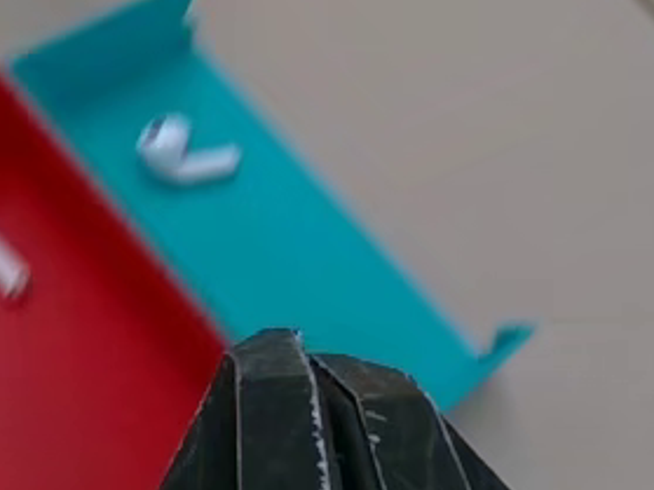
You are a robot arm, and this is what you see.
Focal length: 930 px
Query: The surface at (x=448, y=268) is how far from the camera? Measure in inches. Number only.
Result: 11.6
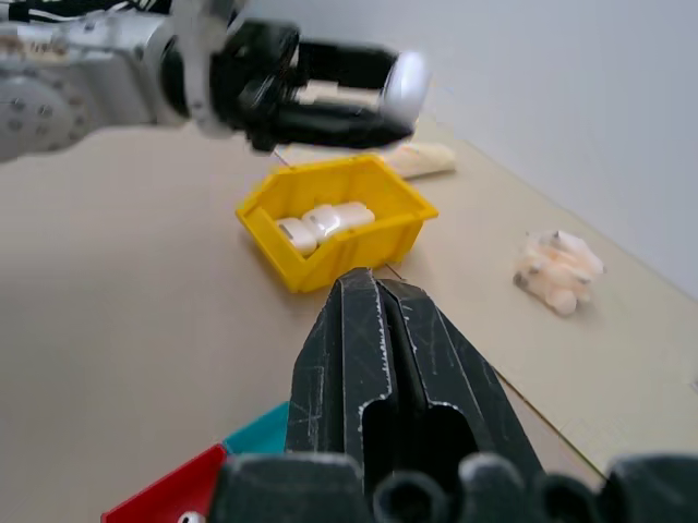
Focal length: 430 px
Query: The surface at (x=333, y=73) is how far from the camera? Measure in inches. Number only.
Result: 10.8
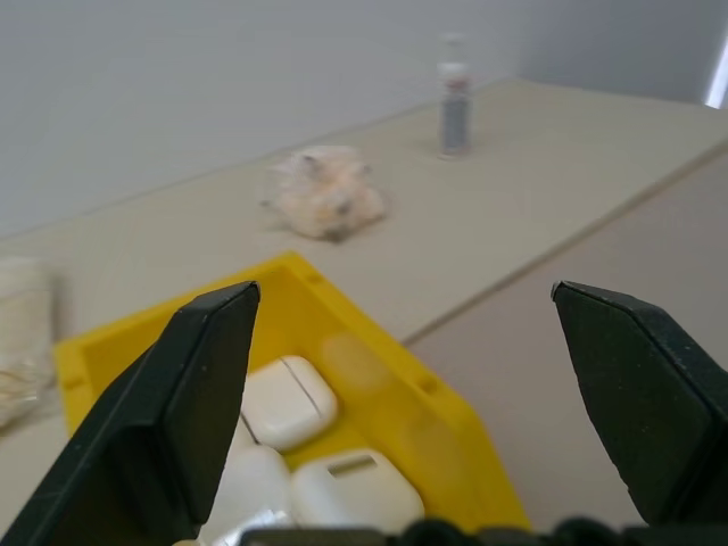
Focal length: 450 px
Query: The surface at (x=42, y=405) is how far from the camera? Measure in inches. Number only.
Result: 10.0
